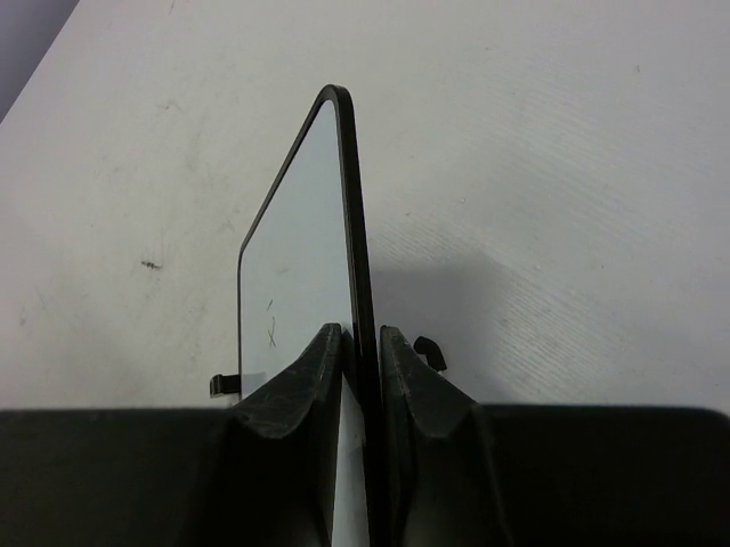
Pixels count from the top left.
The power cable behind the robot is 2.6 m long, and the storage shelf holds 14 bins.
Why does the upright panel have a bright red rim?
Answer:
The panel's rim is actually black, not red.
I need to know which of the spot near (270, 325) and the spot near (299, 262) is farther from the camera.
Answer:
the spot near (270, 325)
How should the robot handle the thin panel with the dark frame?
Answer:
Hold it firmly but gently by its frame, and move it slowly so it doesn't tip or get scratched.
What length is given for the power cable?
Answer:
The power cable is given as 2.6 m long.
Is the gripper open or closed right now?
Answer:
Nearly closed, on the panel's edge.
